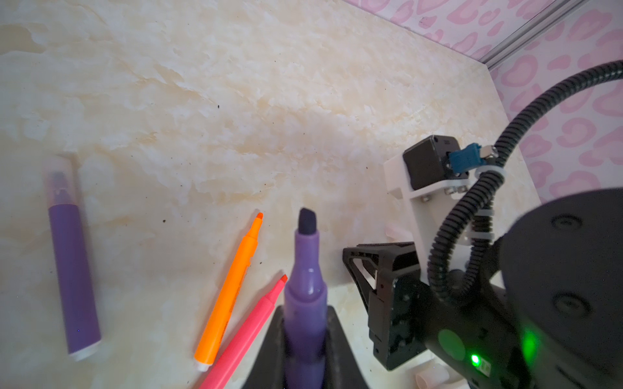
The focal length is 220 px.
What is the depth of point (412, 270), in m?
0.15
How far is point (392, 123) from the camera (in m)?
0.35
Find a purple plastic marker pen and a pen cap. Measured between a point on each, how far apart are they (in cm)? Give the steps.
Purple plastic marker pen: pixel (83, 335), depth ≈ 14.3 cm
Pen cap: pixel (59, 185), depth ≈ 16.3 cm
Difference across the image ≈ 10.1 cm
Depth difference = 16.3 - 14.3 = 2.0 cm
Total distance = √(difference across the image² + depth difference²) = √(10.1² + 2.0²) = 10.3 cm
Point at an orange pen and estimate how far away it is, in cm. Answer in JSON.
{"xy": [208, 346], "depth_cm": 16.5}
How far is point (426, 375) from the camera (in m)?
0.24
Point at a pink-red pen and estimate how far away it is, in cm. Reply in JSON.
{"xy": [221, 371], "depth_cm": 16.6}
